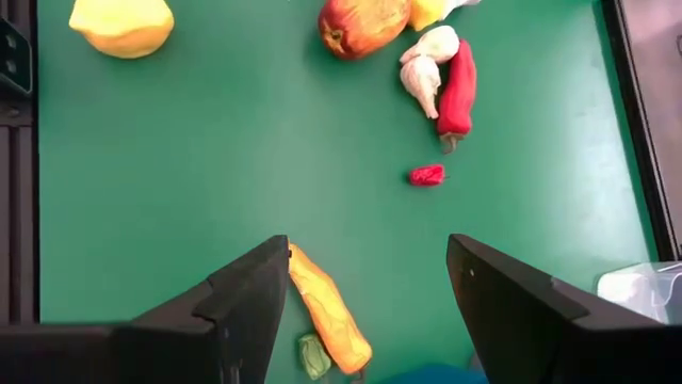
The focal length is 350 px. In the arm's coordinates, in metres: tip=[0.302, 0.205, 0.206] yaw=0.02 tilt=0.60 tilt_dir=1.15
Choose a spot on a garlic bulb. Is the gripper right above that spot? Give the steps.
Garlic bulb: at (420, 75)
Going straight down, the gripper lands at: (283, 249)
Gap right in the picture ≈ 0.134 m
Gap up in the picture ≈ 0.180 m
Picture right, in the arm's axes = (cos(yaw), sin(yaw)) = (cos(0.02), sin(0.02)) = (1.000, 0.020)
Picture up, in the arm's axes = (-sin(yaw), cos(yaw)) = (-0.020, 1.000)
Move = gap right × picture right + gap up × picture up = 0.134 × (1.000, 0.020) + 0.180 × (-0.020, 1.000) = (0.130, 0.183) m
New position = tip + move = (0.302, 0.205) + (0.130, 0.183) = (0.432, 0.388) m
Length of the move = √(0.130² + 0.183²) = 0.224 m
Lined up (within 0.02 m)? 0.224 ≥ 0.02, so no
